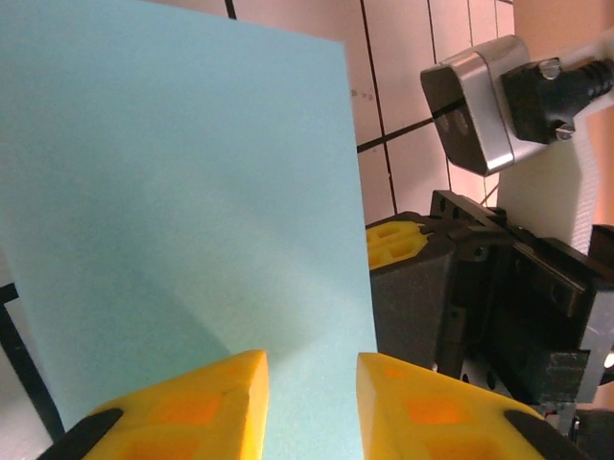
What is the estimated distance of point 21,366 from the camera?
0.304ft

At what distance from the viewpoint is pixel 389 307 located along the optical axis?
0.431 ft

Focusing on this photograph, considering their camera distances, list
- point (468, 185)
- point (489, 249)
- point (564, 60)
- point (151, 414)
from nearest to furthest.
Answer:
point (151, 414) → point (564, 60) → point (489, 249) → point (468, 185)

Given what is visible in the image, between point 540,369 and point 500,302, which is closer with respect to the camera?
point 540,369

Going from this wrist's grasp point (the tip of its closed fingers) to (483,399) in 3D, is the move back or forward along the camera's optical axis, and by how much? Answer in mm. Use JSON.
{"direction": "back", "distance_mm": 26}

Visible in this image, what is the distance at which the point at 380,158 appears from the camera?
0.741 feet

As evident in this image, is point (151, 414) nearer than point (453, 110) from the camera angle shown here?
Yes

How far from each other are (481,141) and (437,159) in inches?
6.93

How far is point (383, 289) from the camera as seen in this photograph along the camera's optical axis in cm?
12.9

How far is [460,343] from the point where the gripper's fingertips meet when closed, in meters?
0.07

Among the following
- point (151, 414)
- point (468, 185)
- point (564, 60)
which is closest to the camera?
point (151, 414)

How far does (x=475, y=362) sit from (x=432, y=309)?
3.3 cm

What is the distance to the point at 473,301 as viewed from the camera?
13.9cm

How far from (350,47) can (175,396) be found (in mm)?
187

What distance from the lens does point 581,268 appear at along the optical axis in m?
0.11

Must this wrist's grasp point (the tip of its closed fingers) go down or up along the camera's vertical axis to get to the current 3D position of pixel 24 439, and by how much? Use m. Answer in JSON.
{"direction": "down", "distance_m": 0.017}

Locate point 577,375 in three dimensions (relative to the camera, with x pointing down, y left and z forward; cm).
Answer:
(4.2, -8.0, 11.1)

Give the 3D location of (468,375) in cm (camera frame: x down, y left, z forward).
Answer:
(5.6, -6.4, 14.8)

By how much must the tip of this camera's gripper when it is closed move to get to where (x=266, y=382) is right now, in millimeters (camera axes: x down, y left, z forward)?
(2, 11, -4)

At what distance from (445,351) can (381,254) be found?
45 millimetres

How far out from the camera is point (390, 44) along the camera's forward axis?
23.3cm

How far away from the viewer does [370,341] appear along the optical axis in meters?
0.13

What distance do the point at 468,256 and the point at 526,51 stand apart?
2.63 inches

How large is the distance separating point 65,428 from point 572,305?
14.3cm

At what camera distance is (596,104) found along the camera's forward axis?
0.11m

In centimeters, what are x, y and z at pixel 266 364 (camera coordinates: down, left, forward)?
(3.1, 0.9, 8.8)

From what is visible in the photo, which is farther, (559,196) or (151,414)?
(559,196)
